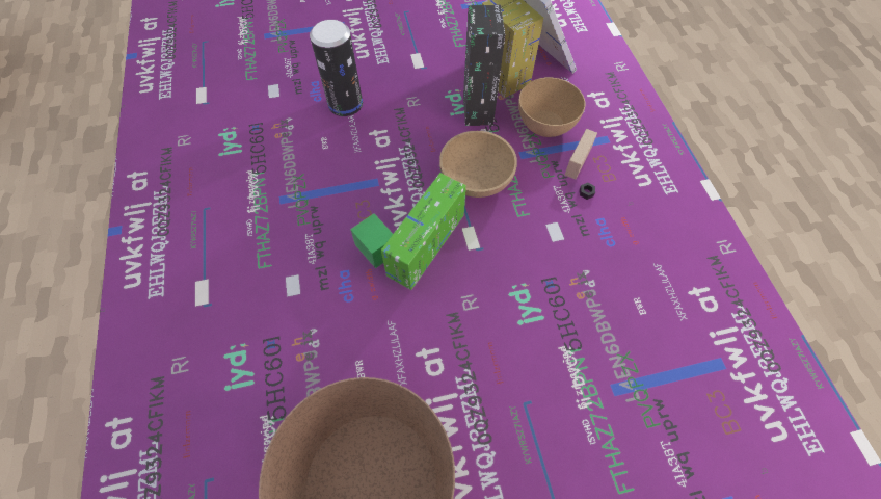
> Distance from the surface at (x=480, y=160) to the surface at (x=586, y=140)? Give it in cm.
14.9
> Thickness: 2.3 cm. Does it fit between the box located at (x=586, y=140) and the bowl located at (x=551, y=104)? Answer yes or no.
No
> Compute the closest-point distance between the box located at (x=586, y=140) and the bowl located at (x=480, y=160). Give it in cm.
7.2
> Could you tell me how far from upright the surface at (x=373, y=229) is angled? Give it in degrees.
90
